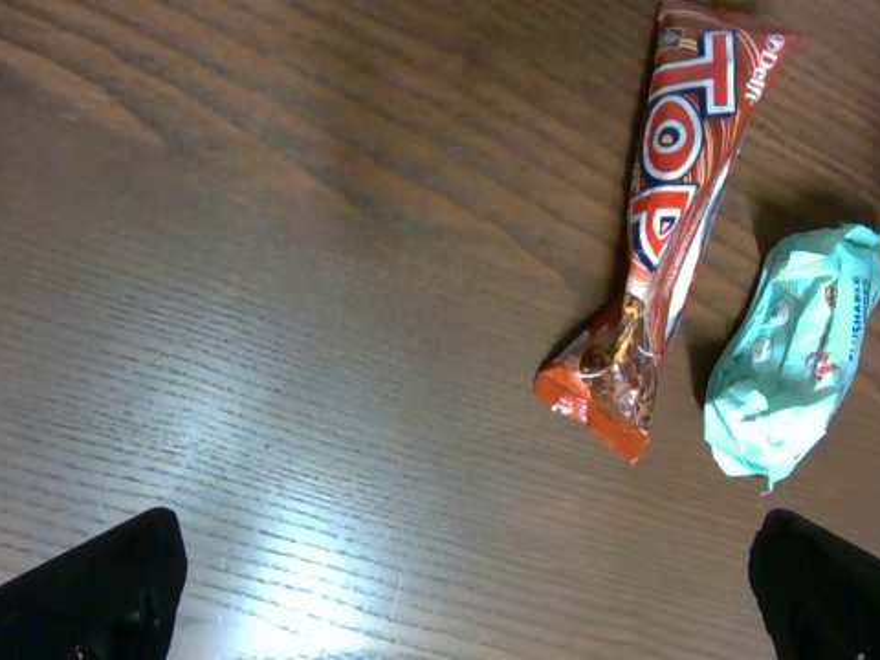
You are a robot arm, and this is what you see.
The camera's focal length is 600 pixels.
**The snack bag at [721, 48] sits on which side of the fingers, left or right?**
Right

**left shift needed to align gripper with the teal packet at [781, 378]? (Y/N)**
N

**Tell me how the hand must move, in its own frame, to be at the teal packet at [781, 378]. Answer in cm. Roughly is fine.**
Right by 13cm / down by 5cm / forward by 14cm

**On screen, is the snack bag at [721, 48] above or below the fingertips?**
Above

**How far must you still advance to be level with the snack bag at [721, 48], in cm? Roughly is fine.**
17cm

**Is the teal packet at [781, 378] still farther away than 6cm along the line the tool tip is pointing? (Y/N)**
Y

